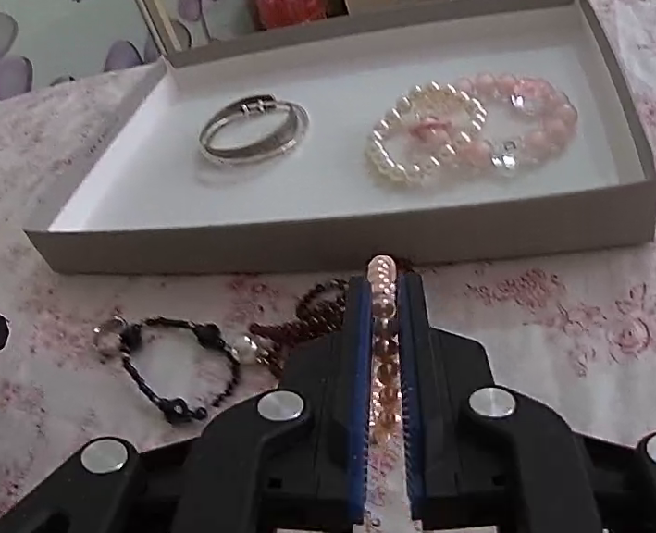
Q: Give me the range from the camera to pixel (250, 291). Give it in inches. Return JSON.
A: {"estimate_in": 10.5}
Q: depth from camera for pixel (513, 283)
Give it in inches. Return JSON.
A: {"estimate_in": 8.7}
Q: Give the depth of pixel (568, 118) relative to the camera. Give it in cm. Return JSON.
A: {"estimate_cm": 26.4}
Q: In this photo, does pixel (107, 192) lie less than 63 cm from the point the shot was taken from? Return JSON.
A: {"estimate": true}
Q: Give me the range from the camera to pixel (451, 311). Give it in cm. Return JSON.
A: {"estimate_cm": 22.5}
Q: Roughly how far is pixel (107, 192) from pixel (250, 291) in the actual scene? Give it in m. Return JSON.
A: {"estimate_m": 0.164}
